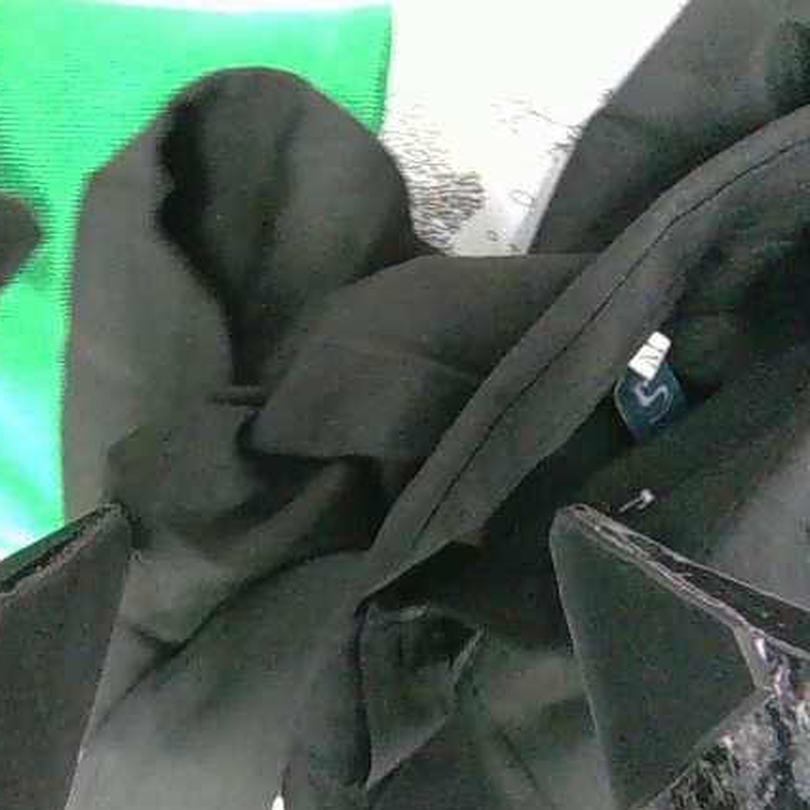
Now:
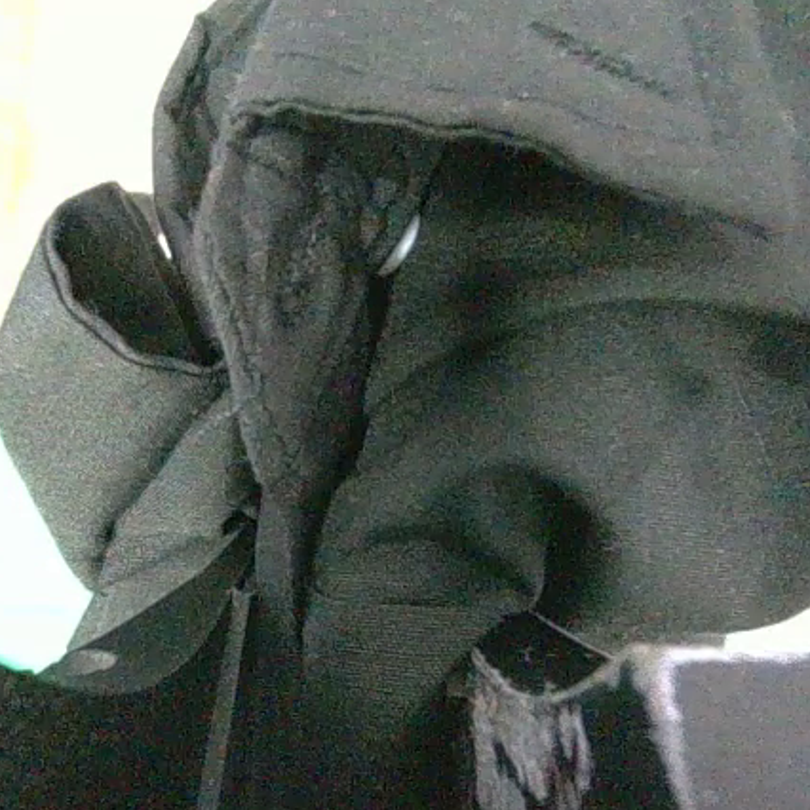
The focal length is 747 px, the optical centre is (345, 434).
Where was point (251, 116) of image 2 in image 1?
moved
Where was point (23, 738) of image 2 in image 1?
on the gripper
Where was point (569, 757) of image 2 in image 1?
on the gripper
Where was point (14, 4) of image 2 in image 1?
out of view
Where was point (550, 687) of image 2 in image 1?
on the gripper
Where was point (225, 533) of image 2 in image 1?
moved
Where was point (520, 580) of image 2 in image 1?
moved
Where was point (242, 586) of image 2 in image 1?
on the gripper
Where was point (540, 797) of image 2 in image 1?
on the gripper
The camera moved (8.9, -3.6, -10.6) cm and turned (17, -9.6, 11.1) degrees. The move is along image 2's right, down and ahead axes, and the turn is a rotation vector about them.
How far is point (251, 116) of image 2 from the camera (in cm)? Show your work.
Same point in image 1: it moved, so can't triangulate
Depth: about 9.8 cm
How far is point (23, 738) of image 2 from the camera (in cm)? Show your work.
Same point in image 1: it moves with the camera, so can't triangulate
Depth: about 3.8 cm
